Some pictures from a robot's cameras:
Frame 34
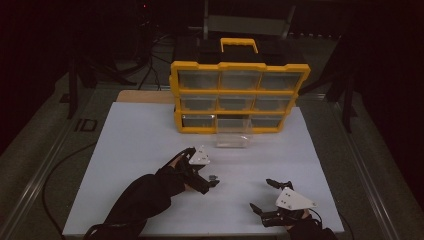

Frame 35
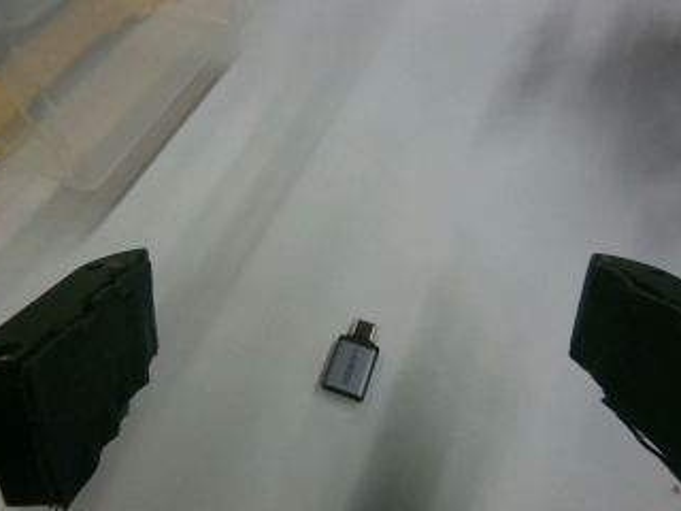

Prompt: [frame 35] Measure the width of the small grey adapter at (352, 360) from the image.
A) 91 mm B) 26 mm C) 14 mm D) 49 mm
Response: C

